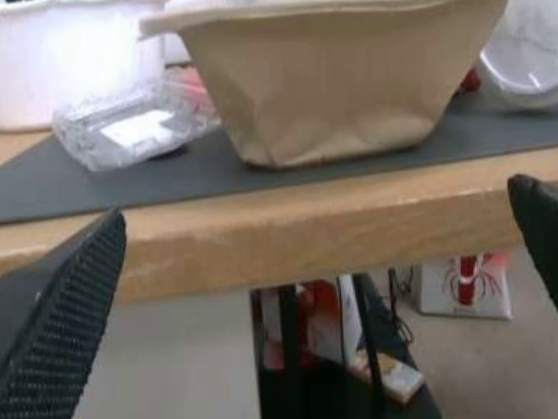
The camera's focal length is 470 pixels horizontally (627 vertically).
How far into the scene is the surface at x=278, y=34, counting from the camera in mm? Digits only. 186
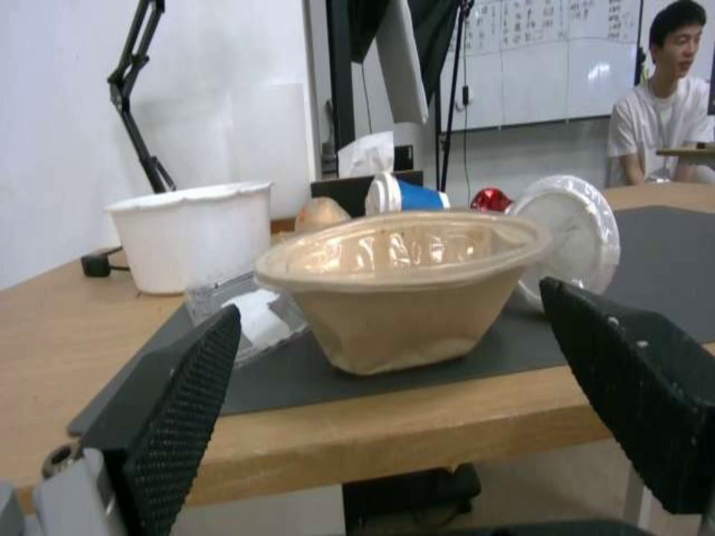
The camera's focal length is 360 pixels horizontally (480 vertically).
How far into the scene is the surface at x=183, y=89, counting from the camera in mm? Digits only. 726
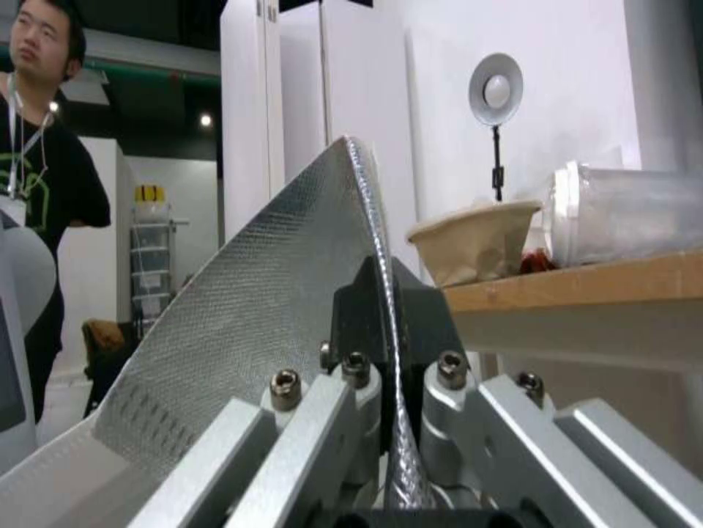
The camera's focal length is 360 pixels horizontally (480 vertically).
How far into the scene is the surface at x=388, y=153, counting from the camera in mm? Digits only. 1500
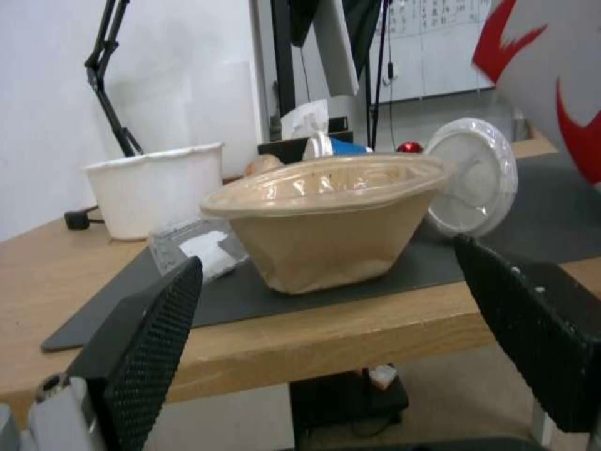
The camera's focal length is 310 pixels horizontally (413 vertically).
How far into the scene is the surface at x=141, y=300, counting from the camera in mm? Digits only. 89
